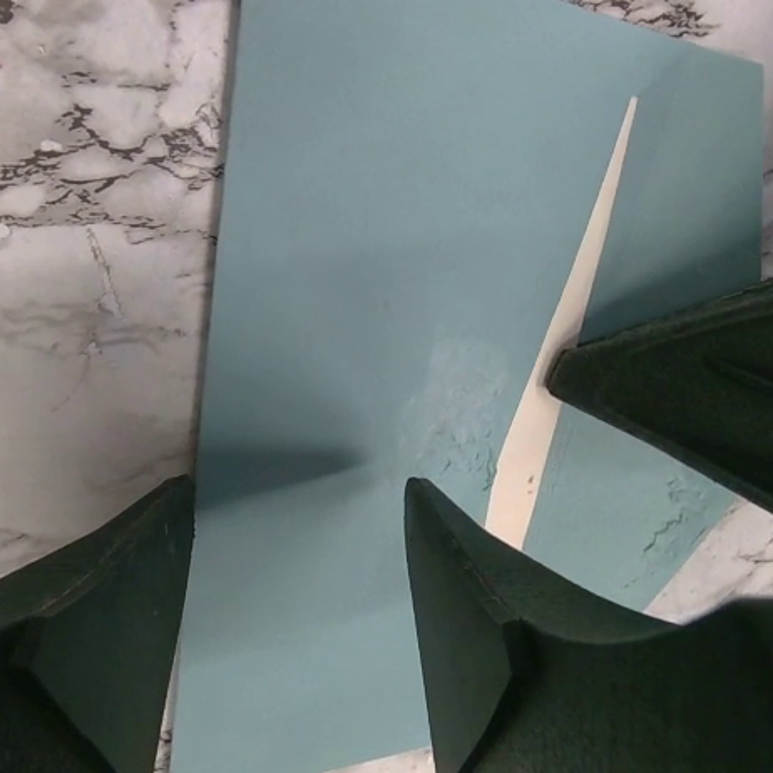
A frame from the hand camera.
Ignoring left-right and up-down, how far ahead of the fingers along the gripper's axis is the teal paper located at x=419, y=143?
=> 5.2 centimeters.
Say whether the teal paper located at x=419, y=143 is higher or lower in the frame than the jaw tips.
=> Higher.
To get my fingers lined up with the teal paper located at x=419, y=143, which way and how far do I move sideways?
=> 2.7 centimeters to the right.
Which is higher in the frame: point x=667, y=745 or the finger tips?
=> The finger tips.
